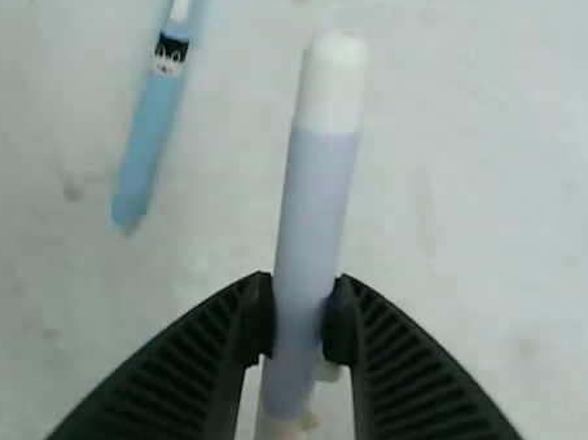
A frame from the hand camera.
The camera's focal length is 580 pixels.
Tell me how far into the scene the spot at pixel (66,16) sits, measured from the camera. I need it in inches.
8.4 inches
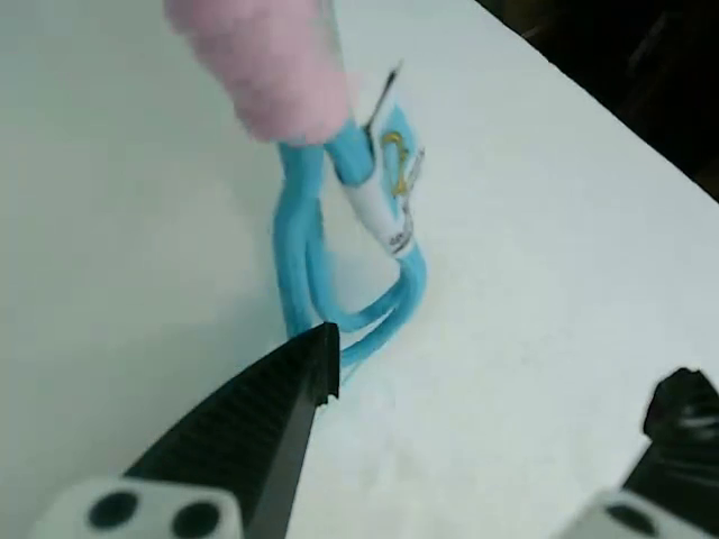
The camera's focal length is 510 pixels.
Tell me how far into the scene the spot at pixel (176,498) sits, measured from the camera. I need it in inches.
2.9 inches
